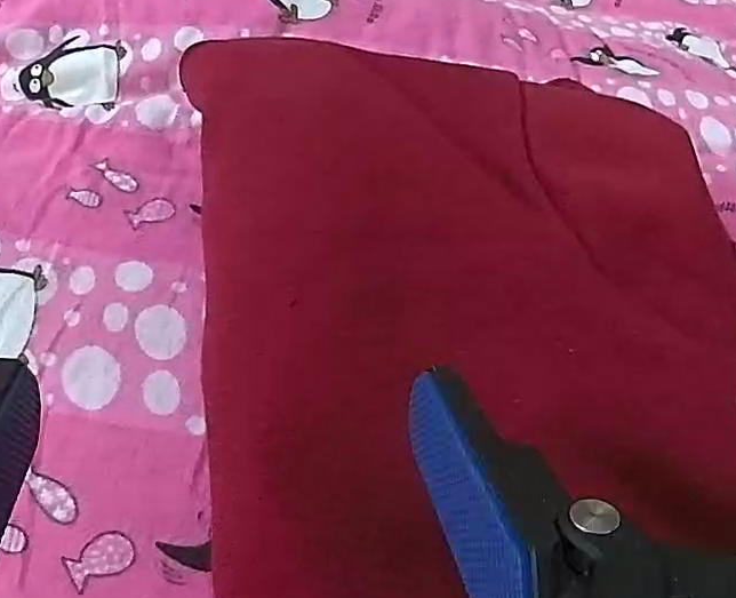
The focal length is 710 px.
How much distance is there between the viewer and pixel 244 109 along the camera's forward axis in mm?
223

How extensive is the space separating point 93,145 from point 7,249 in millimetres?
68

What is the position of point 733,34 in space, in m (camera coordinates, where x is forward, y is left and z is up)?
(0.466, -0.292, 0.187)

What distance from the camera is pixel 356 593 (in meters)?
0.138

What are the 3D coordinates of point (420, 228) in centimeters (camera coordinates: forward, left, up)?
(19.6, -1.5, 1.9)

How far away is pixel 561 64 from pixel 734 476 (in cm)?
25.3

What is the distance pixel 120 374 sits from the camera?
0.702 ft

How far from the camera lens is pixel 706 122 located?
0.323 meters

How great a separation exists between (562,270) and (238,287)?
3.55 inches

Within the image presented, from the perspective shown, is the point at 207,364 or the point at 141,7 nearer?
the point at 207,364

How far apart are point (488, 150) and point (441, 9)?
147 mm

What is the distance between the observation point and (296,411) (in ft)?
0.526

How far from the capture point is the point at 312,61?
0.245m

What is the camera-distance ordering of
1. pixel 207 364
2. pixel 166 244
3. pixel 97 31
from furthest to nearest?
pixel 97 31, pixel 166 244, pixel 207 364

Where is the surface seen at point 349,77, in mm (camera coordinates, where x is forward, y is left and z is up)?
(240, 5, 78)

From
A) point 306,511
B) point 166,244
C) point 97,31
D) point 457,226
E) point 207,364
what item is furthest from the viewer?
point 97,31

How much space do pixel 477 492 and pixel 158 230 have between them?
7.71 inches

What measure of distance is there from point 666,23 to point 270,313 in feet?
1.368

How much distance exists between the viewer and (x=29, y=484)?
18.1 cm

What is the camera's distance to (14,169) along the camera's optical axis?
0.838ft

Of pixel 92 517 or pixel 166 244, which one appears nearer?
pixel 92 517

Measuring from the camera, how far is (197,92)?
235mm

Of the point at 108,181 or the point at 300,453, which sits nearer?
the point at 300,453
